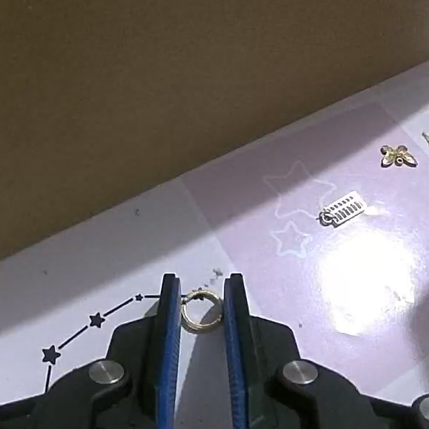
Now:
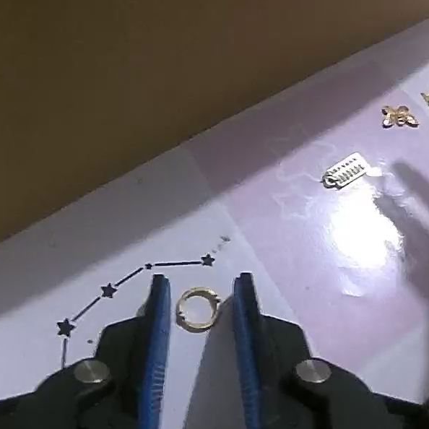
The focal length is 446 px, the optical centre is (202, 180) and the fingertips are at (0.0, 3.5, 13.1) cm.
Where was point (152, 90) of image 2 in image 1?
[151, 121]
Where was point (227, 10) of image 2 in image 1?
[228, 44]
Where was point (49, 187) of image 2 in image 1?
[42, 213]
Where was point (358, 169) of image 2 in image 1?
[355, 208]
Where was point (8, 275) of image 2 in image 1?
out of view
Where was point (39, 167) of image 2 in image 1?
[32, 193]
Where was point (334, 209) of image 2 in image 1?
[330, 246]
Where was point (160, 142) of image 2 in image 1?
[157, 174]
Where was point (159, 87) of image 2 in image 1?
[157, 118]
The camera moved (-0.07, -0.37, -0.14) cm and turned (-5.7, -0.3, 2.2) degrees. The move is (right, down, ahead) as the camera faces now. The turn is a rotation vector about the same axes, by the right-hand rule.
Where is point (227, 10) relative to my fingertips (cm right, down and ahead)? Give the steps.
Same point in image 1: (228, 44)
Lens distortion: too large to triangulate
Estimated depth ≈ 11.6 cm
Right of the camera ≈ 0.7 cm
Down from the camera ≈ -4.7 cm
Offset = (right, down, depth) − fingertips = (0.7, -4.7, 11.6) − (0.0, 3.5, 13.1) = (0.7, -8.2, -1.5) cm
Between the fingers? no
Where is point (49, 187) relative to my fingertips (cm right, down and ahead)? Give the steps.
Same point in image 1: (42, 213)
Lens distortion: too large to triangulate
Estimated depth ≈ 13.2 cm
Right of the camera ≈ -4.7 cm
Down from the camera ≈ 0.2 cm
Offset = (right, down, depth) − fingertips = (-4.7, 0.2, 13.2) − (0.0, 3.5, 13.1) = (-4.7, -3.3, 0.1) cm
Between the fingers? no
